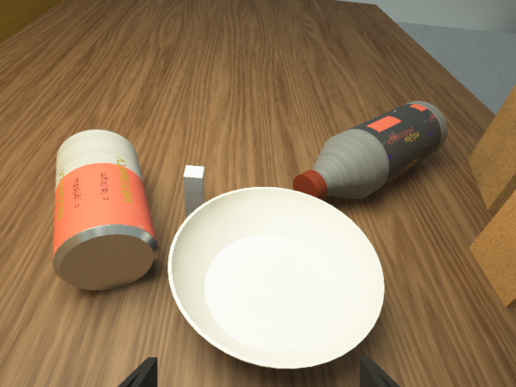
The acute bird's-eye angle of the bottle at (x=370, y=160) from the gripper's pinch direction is 40°.
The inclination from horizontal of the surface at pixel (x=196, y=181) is 89°.
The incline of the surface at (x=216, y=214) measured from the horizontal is 61°.
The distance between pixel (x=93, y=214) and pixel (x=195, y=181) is 9 cm.
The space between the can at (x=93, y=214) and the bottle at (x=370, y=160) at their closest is 13 cm.
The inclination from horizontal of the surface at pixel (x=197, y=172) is 2°.
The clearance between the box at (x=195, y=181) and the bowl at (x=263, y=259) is 2 cm.
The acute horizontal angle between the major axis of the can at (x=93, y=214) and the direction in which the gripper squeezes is 68°.
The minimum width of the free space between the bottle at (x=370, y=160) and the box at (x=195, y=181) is 8 cm.
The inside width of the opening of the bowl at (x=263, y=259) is 14 cm.
